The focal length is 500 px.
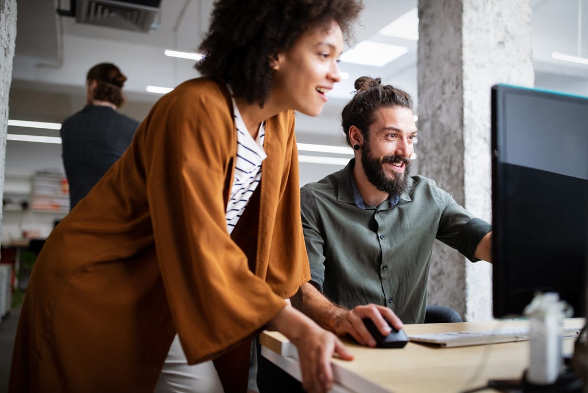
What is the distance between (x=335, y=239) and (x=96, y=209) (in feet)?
2.40

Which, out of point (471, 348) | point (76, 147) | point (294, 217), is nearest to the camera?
point (471, 348)

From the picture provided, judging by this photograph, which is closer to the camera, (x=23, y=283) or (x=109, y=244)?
(x=109, y=244)

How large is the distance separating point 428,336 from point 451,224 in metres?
0.71

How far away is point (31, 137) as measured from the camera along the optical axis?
8.72m

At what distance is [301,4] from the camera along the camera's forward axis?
1.06m

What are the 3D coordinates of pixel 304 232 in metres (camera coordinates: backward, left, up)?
(-1.52, -0.03, -0.11)

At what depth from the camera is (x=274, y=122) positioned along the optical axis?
1.21 m

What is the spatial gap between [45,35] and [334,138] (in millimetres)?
5344

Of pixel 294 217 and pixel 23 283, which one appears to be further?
pixel 23 283

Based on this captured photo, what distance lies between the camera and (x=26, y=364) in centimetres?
105

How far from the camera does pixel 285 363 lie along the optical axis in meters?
0.84

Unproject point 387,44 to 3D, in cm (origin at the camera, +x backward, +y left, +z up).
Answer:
(-712, -132, 216)

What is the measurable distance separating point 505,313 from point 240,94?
0.69 meters

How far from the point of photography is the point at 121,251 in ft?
3.31

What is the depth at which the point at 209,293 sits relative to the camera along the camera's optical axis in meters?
0.82

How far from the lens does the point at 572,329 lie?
1.02 m

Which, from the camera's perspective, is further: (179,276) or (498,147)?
(179,276)

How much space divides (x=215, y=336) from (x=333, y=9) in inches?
28.2

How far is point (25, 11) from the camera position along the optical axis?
5.36 metres

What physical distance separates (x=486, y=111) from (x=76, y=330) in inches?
89.8

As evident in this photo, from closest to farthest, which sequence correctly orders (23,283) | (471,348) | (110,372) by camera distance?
(471,348) < (110,372) < (23,283)

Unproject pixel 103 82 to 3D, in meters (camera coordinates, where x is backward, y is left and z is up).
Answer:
(-2.69, 1.02, 0.61)
